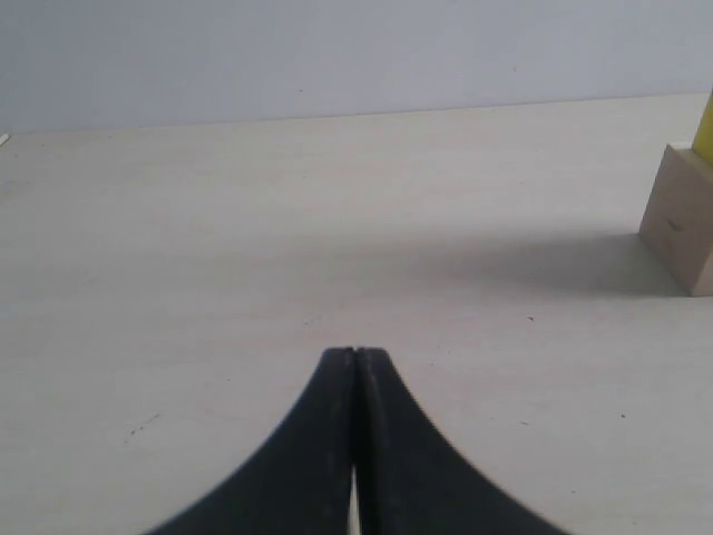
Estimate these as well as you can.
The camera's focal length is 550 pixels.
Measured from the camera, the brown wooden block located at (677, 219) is 15 inches away.
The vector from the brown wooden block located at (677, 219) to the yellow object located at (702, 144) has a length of 2 inches.
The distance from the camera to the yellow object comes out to 15 inches.
